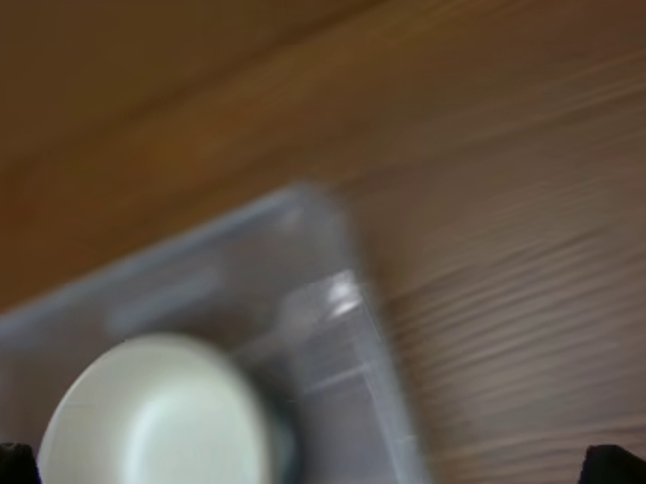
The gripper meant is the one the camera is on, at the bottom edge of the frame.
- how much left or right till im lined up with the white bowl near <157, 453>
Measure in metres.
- Around 0.107 m to the left.
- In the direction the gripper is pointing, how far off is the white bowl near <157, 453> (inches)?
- That'd be 10.9 in.
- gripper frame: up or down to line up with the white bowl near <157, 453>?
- It's down in the gripper's frame.
